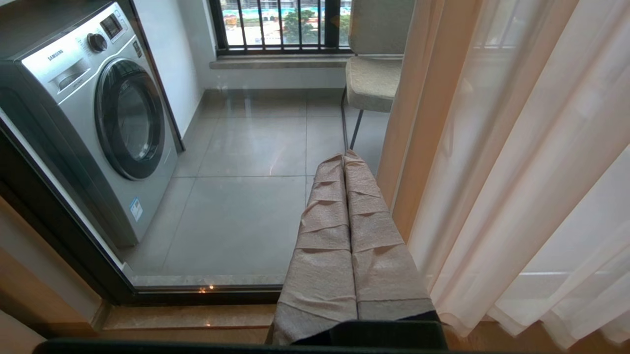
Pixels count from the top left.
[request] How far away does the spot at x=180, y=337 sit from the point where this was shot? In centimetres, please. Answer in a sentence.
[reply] I'd estimate 107.5 centimeters.
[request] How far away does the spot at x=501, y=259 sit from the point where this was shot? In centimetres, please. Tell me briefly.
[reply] 74.4 centimeters from the camera.
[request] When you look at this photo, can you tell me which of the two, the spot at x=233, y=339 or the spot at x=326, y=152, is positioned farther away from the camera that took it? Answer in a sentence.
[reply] The spot at x=326, y=152 is the farther one.
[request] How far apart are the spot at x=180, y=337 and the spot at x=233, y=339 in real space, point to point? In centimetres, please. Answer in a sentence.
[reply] The distance is about 18.0 centimeters.
